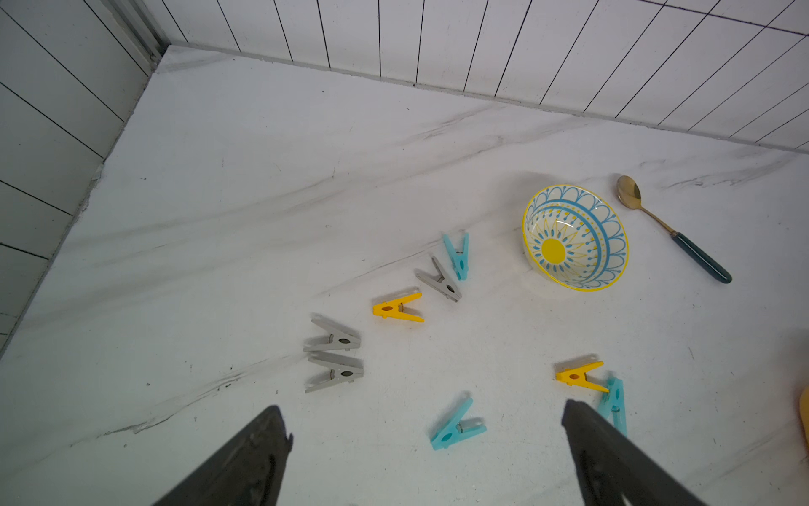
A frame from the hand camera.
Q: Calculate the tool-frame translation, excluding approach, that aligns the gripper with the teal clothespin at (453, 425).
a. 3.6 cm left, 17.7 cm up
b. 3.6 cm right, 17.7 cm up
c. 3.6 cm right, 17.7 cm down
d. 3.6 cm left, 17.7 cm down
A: c
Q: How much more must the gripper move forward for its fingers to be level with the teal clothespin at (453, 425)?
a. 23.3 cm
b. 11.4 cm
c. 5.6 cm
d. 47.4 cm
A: b
